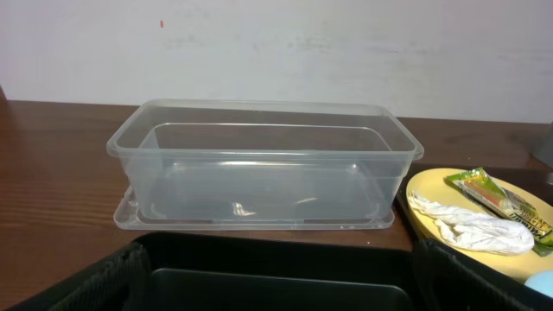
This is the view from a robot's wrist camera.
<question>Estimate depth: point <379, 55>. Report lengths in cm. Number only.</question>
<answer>55.1</answer>
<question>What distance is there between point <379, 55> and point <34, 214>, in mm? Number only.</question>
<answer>596</answer>
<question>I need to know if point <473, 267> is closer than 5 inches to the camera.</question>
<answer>Yes</answer>
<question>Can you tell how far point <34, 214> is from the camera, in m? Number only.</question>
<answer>0.322</answer>
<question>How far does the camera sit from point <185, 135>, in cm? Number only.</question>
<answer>38.3</answer>
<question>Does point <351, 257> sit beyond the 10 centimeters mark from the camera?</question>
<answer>Yes</answer>
